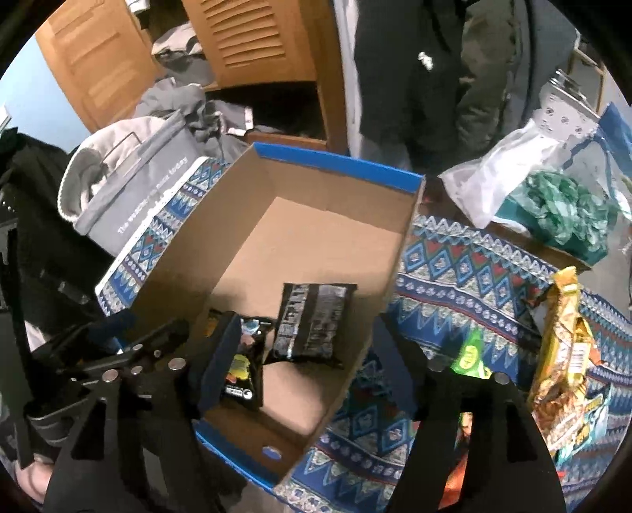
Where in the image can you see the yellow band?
(241, 367)

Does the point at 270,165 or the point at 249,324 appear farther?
the point at 270,165

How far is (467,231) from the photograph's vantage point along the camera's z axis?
0.271 meters

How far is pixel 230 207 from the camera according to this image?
1.024ft

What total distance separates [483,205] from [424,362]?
15.98 inches

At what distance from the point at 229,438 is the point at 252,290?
0.195 meters

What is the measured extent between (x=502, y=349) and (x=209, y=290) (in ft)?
1.309

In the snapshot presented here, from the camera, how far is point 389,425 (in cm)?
19.4

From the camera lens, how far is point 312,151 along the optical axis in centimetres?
26.3

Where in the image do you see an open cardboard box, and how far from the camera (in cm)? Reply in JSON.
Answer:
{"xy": [316, 229], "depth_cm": 34.7}

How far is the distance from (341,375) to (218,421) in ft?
0.460

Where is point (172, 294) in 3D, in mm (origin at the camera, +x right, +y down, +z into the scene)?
(-165, 49, 268)

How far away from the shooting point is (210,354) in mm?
78

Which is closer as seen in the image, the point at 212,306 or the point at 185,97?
the point at 212,306

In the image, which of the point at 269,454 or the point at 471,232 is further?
the point at 471,232

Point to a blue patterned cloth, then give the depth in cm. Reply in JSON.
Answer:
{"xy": [466, 284], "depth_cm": 24.4}

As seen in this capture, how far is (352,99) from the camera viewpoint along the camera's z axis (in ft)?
1.619

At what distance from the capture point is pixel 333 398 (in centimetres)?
23.2

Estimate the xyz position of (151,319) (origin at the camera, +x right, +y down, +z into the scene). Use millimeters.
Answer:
(-186, 78, 244)

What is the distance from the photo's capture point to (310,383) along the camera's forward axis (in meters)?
0.246
